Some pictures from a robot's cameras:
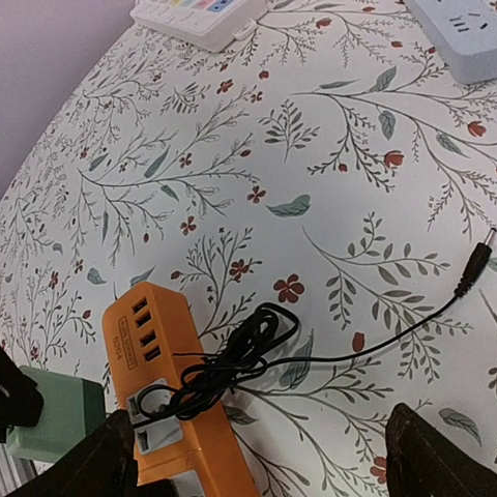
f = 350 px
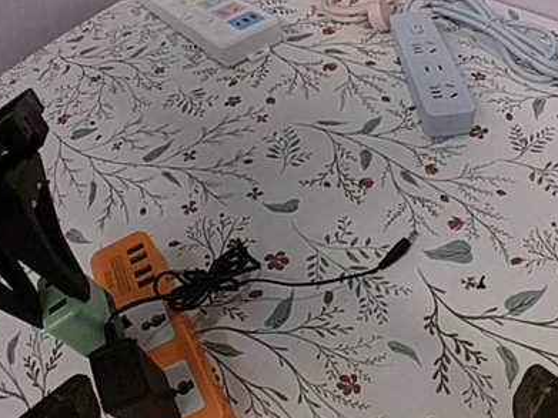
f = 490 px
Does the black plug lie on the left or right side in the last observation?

left

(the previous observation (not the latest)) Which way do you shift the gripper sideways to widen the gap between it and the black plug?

left

